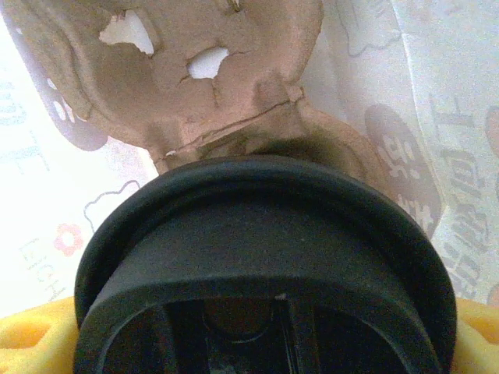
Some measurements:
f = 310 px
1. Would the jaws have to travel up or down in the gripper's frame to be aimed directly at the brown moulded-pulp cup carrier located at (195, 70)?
Up.
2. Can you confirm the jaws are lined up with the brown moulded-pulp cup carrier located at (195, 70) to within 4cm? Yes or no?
No.
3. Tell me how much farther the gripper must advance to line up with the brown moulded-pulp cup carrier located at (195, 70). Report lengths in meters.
~0.094m.
